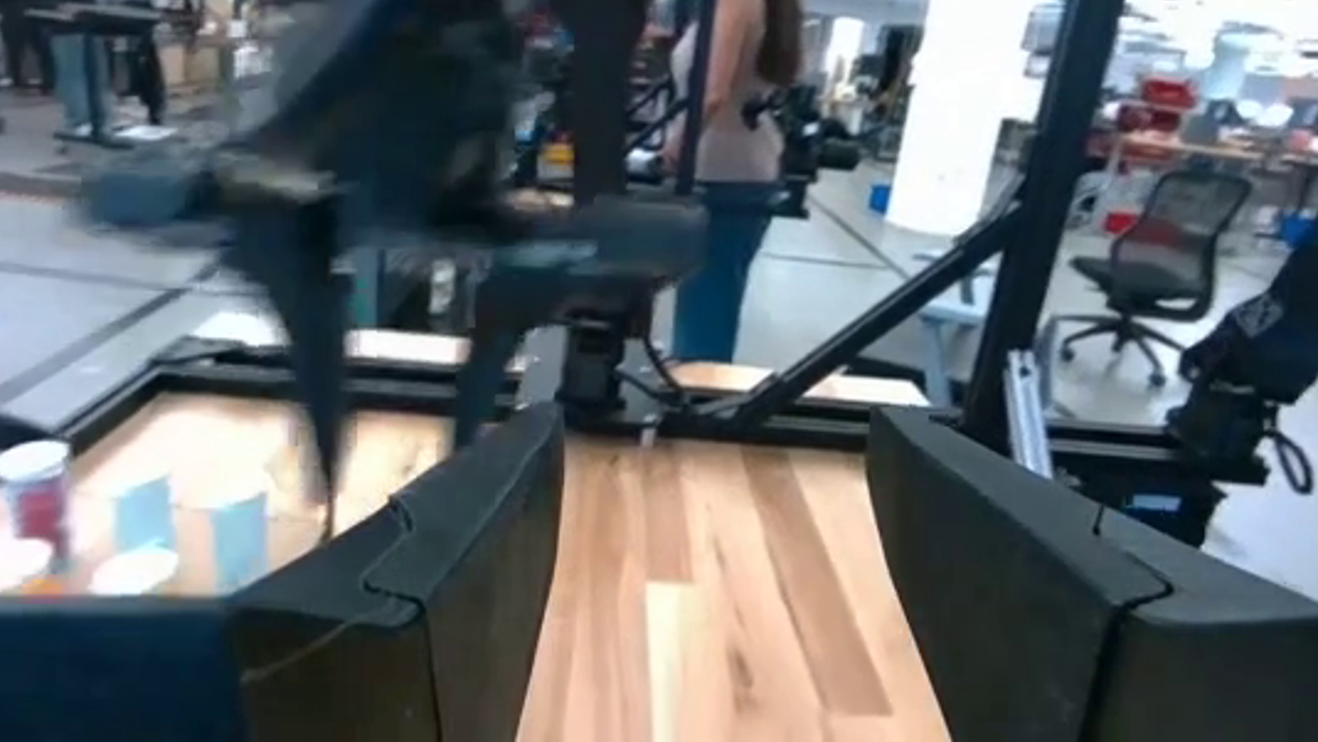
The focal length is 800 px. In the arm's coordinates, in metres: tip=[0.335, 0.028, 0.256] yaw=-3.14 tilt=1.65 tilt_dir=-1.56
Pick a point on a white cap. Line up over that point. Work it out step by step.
White cap: at (25, 462)
Spot straight below the gripper: below the image
Gap right in the image: about -0.295 m
Gap up in the image: about 0.237 m
Image right, in the arm's axes = (cos(yaw), sin(yaw)) = (cos(-3.14), sin(-3.14)) = (-1.000, -0.002)
Image up, in the arm's axes = (-sin(yaw), cos(yaw)) = (0.002, -1.000)
Move = gap right * image right + gap up * image up = -0.295 * (-1.000, -0.002) + 0.237 * (0.002, -1.000) = (0.295, -0.236) m
Target = tip + move = (0.335, 0.028) + (0.295, -0.236) = (0.630, -0.208) m
Length of the move = sqrt(0.295^2 + (-0.236)^2) = 0.378 m
Lined up already (within 0.02 m)? 0.378 >= 0.02, so no
